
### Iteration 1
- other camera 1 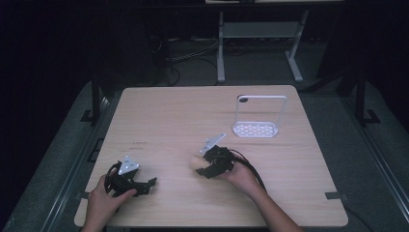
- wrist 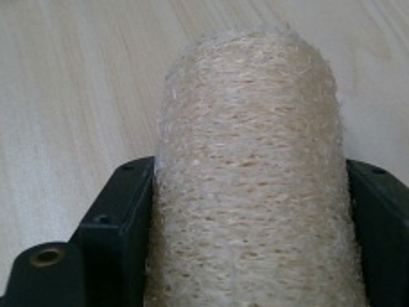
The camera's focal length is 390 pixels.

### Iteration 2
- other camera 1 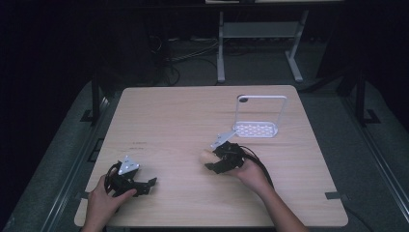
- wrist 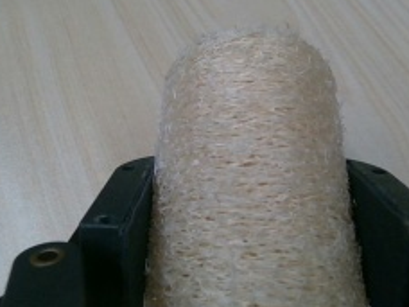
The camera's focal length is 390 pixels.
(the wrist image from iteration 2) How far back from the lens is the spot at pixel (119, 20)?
Around 18.5cm
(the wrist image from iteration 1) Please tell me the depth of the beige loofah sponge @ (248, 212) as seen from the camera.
Around 6.4cm
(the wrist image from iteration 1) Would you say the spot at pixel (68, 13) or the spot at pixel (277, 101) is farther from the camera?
The spot at pixel (68, 13)
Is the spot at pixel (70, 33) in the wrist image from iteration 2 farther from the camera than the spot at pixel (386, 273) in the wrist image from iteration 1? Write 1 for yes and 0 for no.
1
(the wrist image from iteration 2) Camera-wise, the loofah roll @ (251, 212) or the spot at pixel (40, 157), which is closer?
The loofah roll @ (251, 212)
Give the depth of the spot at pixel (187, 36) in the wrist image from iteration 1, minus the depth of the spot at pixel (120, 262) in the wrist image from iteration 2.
9.8cm
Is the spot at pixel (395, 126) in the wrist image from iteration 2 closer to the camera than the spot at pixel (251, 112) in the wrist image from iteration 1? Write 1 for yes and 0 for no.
0
